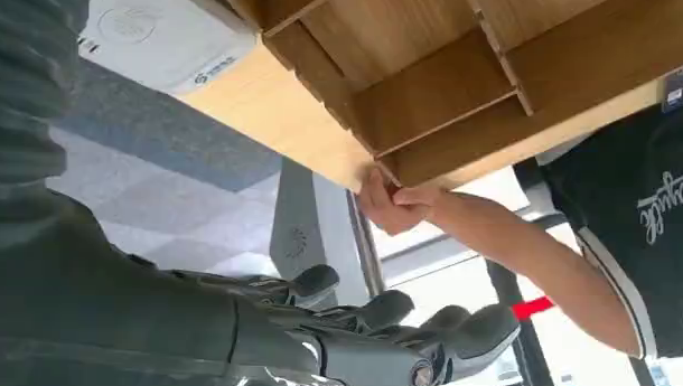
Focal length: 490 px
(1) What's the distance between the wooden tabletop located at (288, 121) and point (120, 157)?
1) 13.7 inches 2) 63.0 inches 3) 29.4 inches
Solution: 2
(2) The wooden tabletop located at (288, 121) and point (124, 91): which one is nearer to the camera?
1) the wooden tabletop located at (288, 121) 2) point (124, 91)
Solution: 1
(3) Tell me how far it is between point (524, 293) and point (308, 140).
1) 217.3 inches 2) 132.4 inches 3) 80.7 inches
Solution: 2
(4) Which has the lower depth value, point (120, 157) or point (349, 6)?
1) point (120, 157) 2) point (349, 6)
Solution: 2
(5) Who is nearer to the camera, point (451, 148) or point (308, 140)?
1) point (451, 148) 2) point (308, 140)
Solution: 1
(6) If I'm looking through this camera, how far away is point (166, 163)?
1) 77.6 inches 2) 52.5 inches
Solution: 1
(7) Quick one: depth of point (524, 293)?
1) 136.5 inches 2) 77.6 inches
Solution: 1
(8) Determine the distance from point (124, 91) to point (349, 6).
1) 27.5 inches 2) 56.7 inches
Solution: 2
